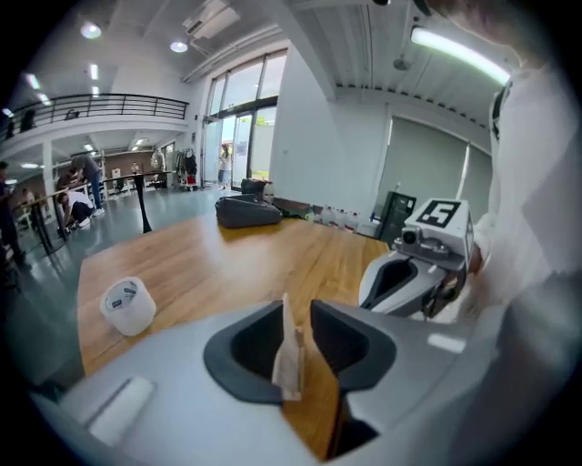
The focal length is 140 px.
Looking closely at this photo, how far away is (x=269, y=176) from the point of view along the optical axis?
2977 mm

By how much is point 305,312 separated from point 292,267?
0.526 feet

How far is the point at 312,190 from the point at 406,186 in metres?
1.77

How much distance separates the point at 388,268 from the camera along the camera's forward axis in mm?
155

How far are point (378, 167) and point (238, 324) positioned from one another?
2.75 meters

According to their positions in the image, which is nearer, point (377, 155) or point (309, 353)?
point (309, 353)

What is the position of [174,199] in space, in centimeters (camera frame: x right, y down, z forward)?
(-318.7, -87.9, 290.5)

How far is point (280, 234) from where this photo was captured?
2.026ft

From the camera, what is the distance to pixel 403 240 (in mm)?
159

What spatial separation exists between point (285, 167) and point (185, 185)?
343.1cm

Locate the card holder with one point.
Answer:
[289,359]

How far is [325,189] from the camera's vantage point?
2.52m

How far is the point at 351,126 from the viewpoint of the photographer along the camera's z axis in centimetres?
199.2

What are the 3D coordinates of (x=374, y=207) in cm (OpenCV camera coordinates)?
(143.3, -46.4, 223.9)

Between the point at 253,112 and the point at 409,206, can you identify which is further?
the point at 253,112

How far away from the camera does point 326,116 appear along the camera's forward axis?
2085 mm

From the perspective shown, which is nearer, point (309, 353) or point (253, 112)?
point (309, 353)

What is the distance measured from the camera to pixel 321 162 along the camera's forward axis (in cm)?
241.3
